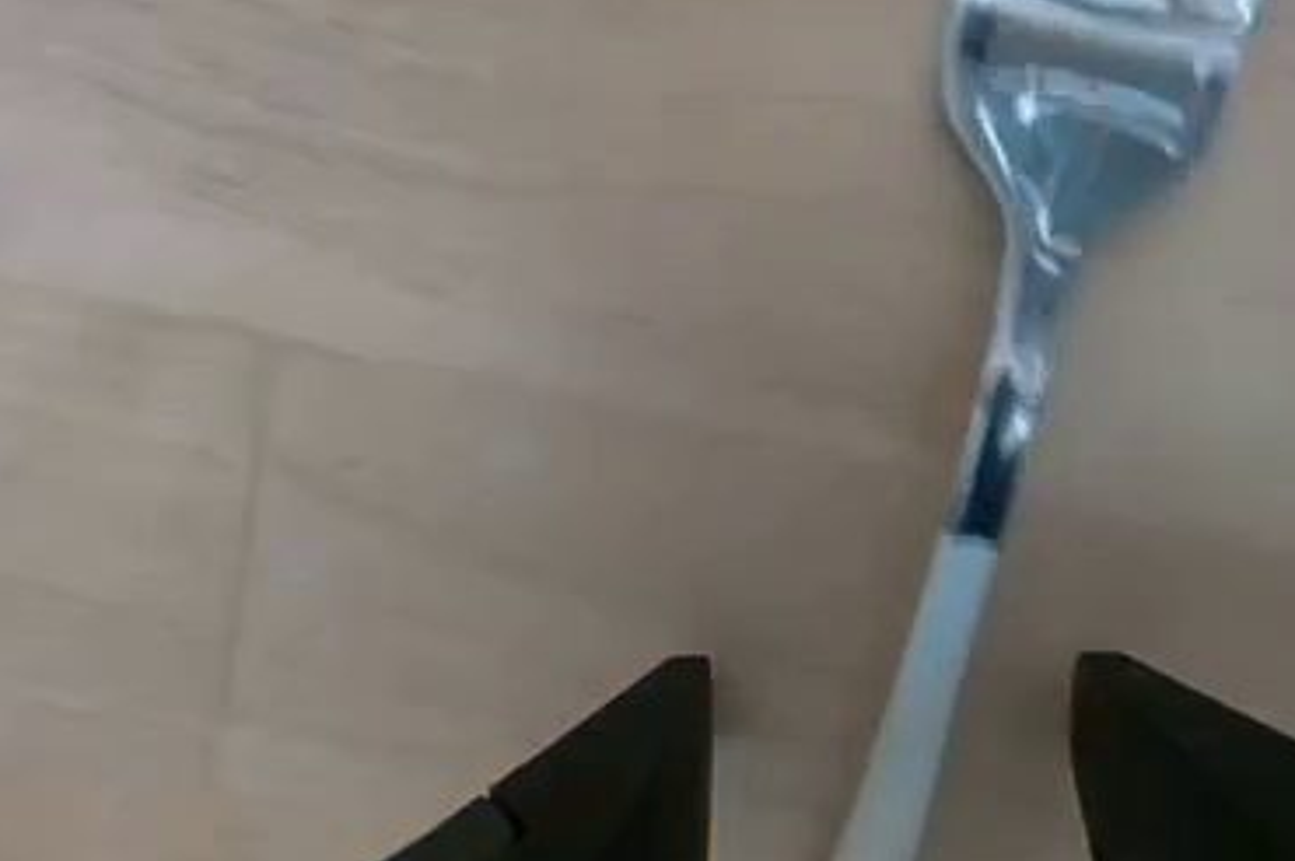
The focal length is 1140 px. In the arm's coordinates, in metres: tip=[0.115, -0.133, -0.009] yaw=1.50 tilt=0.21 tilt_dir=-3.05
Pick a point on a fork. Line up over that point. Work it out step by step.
Fork: pixel (1002, 446)
Where the gripper would land: (884, 684)
Offset right in the picture ≈ 0.010 m
Offset up in the picture ≈ 0.024 m
Picture right, in the arm's axes = (cos(yaw), sin(yaw)) = (cos(1.50), sin(1.50)) = (0.071, 0.997)
Picture up, in the arm's axes = (-sin(yaw), cos(yaw)) = (-0.997, 0.071)
Move = offset right × picture right + offset up × picture up = 0.010 × (0.071, 0.997) + 0.024 × (-0.997, 0.071) = (-0.023, 0.012) m
Goal = tip + move = (0.115, -0.133) + (-0.023, 0.012) = (0.092, -0.121) m
Distance to move = √((-0.023)² + 0.012²) = 0.026 m
Lined up already (within 0.02 m)? 0.026 ≥ 0.02, so no
